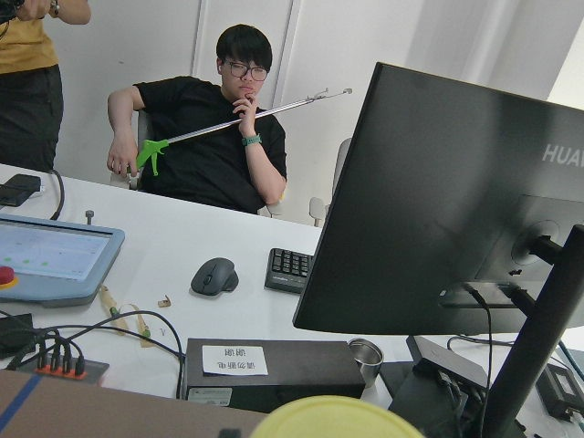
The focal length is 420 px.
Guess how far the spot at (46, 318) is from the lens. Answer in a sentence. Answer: It's 24.3 inches away.
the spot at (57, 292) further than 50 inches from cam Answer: no
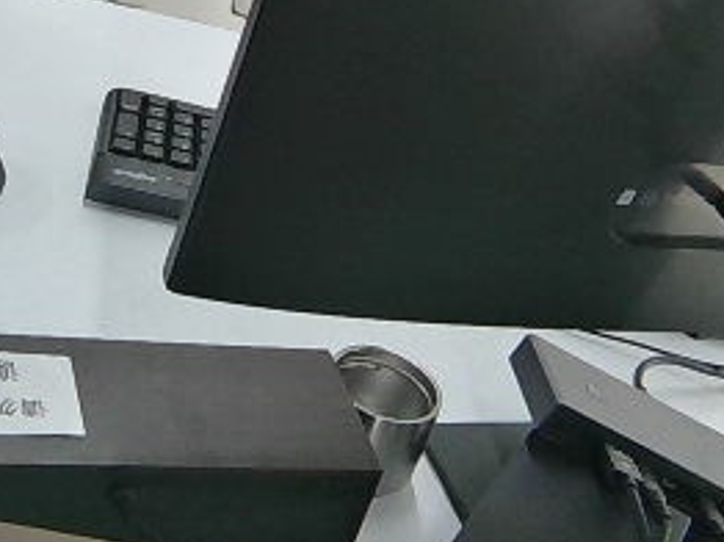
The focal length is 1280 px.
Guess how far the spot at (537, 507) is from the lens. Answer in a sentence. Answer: It's 24.3 inches away.
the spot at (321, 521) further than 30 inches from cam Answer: no
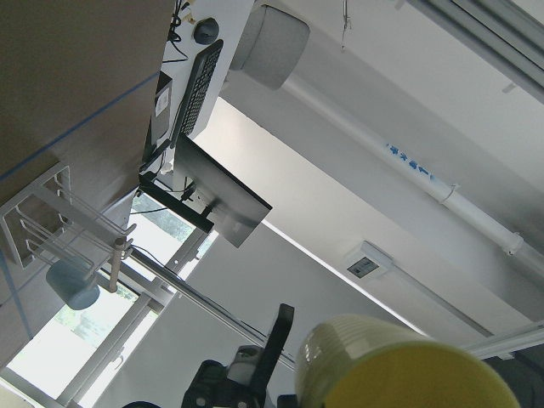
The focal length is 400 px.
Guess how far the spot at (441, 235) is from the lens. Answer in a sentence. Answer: It's 99.1 inches away.
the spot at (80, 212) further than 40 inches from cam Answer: no
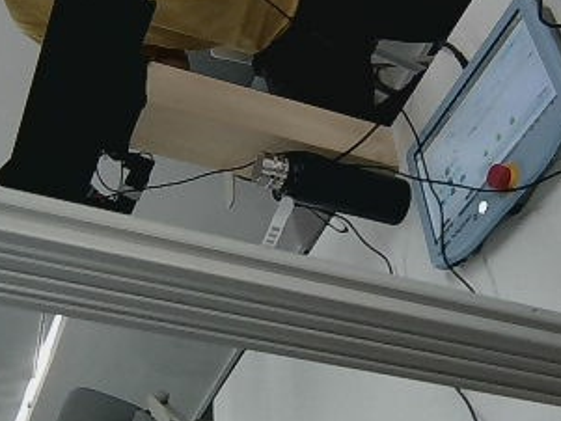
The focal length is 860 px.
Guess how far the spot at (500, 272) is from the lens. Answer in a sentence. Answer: It's 39.2 inches away.
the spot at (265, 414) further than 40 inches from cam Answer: yes
